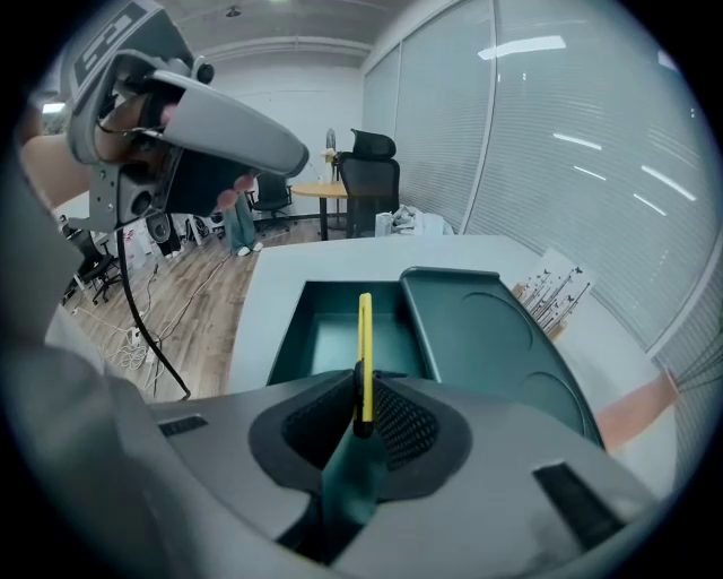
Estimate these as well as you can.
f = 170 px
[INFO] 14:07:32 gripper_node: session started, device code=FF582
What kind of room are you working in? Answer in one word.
Office
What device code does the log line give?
The log line gives the device code FF582.
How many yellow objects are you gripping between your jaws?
You are gripping one yellow object.
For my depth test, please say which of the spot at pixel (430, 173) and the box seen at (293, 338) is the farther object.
The spot at pixel (430, 173)
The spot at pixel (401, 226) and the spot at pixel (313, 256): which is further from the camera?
The spot at pixel (401, 226)
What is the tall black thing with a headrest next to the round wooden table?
It is an office chair.
